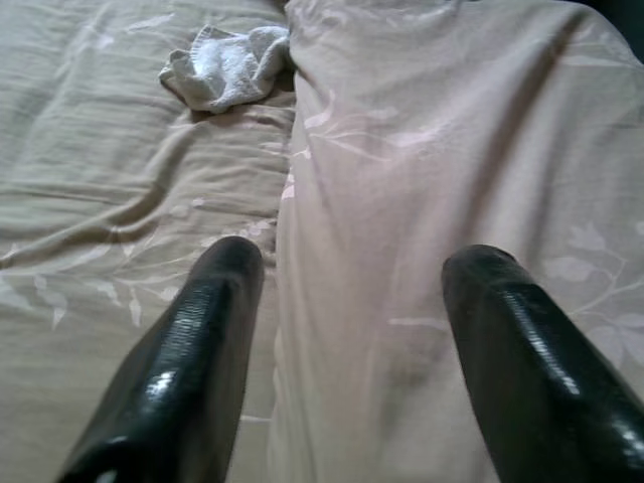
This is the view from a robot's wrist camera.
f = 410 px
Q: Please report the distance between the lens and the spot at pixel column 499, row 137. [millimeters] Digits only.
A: 331
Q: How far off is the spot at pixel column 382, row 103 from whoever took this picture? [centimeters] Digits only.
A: 36.0
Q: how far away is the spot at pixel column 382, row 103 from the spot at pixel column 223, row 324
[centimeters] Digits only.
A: 33.2
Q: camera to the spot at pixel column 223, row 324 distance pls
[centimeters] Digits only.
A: 6.6
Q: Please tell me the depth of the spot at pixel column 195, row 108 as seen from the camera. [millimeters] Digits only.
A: 479
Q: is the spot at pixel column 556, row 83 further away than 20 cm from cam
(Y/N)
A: Y
